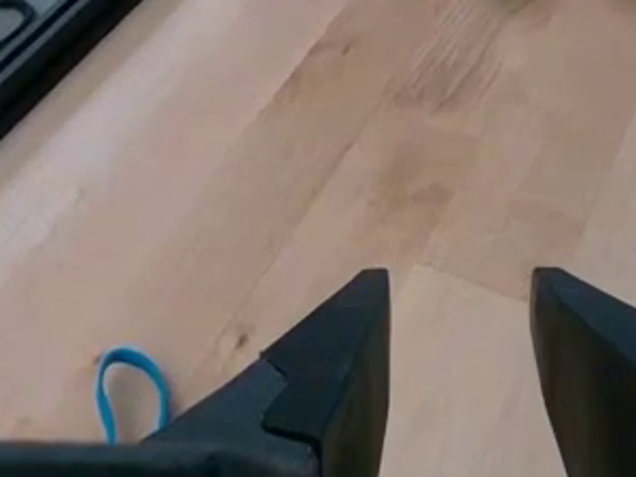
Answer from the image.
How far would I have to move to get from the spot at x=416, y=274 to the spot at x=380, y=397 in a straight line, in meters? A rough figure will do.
0.14 meters
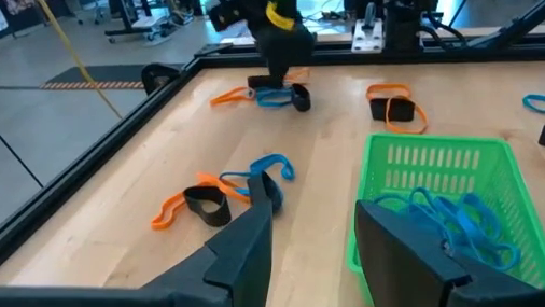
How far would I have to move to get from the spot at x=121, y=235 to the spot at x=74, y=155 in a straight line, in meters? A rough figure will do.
2.04 meters
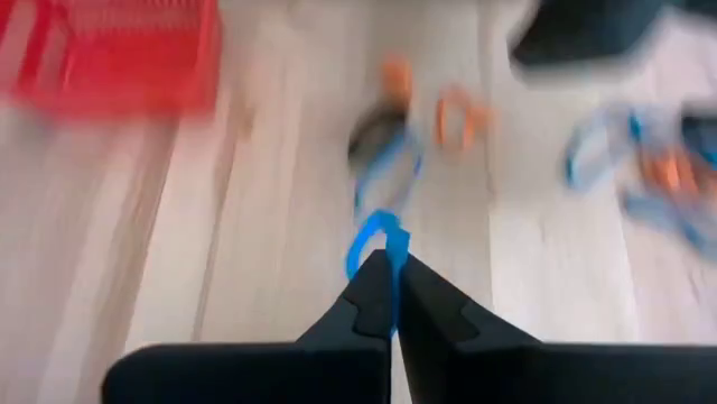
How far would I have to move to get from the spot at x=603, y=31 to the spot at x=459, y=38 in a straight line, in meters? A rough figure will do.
0.20 meters
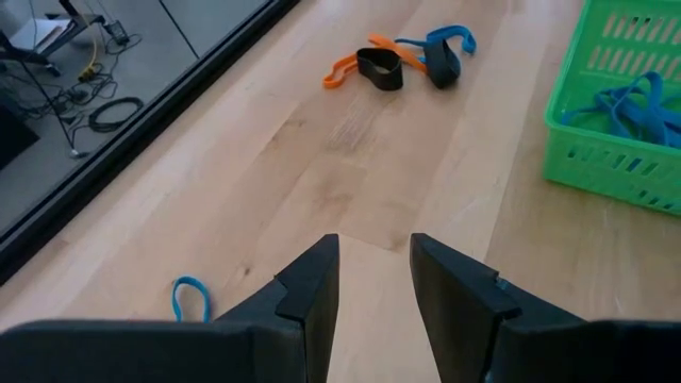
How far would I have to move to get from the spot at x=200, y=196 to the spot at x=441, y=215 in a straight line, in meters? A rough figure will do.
0.18 meters
